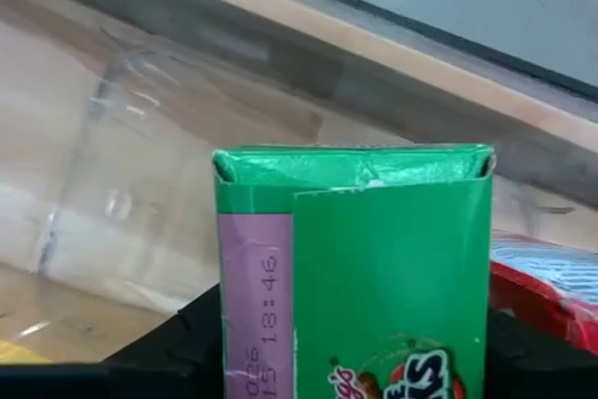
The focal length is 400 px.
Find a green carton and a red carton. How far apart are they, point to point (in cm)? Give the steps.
Green carton: pixel (353, 292), depth ≈ 5.9 cm
Red carton: pixel (590, 298), depth ≈ 7.9 cm
Offset across the image ≈ 5.1 cm
Depth offset = 7.9 − 5.9 = 2.0 cm
Total distance = √(offset across the image² + depth offset²) = √(5.1² + 2.0²) = 5.5 cm
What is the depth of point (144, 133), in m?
0.19
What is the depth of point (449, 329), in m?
0.06
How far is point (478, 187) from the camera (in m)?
0.06
